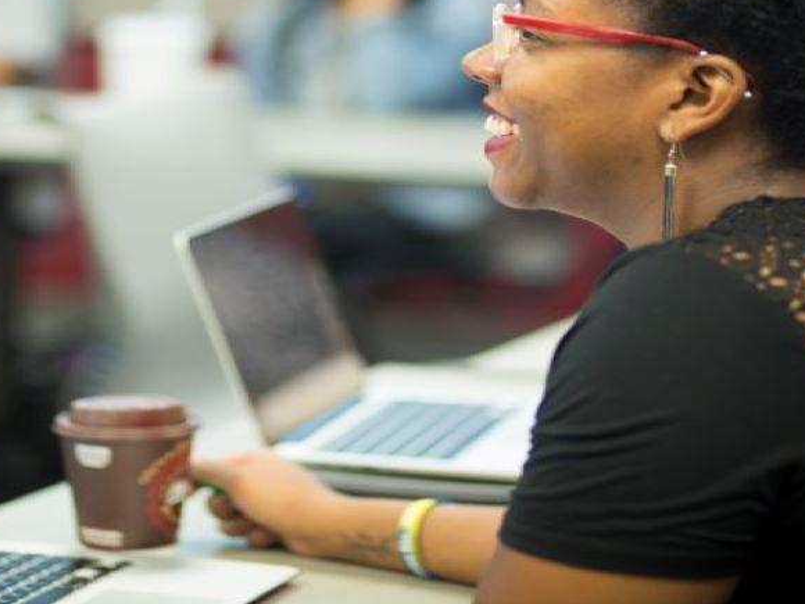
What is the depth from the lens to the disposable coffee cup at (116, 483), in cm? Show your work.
Edges: (124, 395), (124, 551)
Real span across the view: about 12.8 cm
Span in the image = 551 - 395 = 156 px
Focal length: about 1920 px
Depth = focal length * real span / span in the image = 1920 * 12.8 / 156 = 157.5 cm
